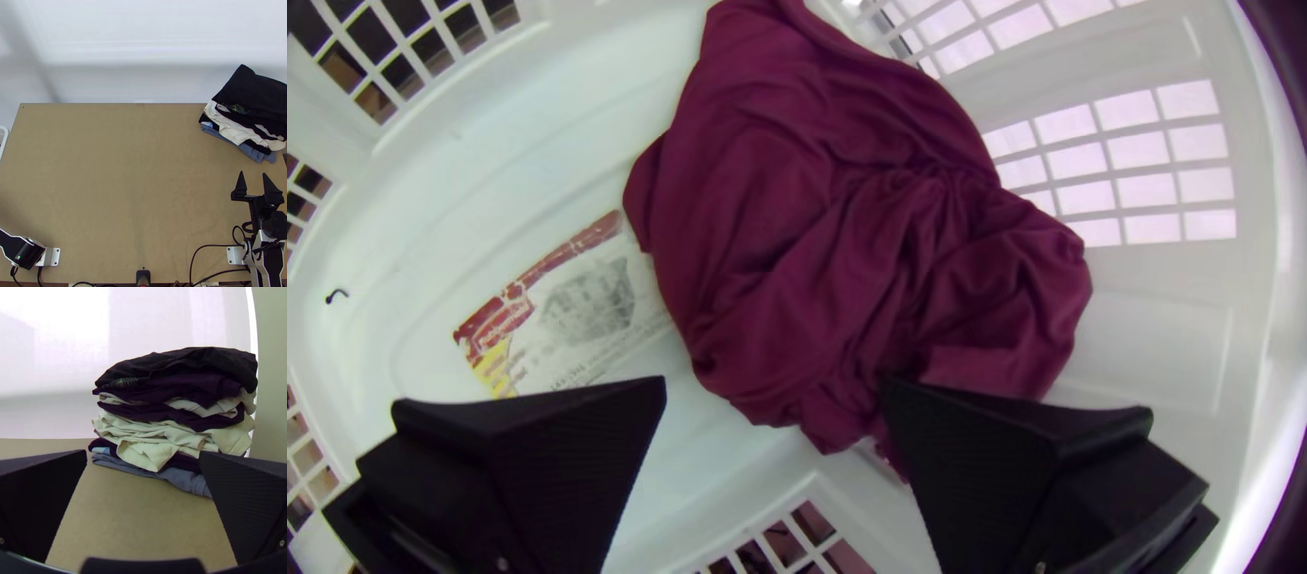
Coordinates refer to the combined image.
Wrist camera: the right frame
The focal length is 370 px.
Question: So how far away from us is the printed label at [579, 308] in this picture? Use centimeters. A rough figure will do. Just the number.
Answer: 17

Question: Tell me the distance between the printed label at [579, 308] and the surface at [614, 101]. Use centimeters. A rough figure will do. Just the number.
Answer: 11

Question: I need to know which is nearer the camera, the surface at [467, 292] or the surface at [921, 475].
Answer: surface at [921, 475]

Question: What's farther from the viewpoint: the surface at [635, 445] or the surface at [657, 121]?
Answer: surface at [657, 121]

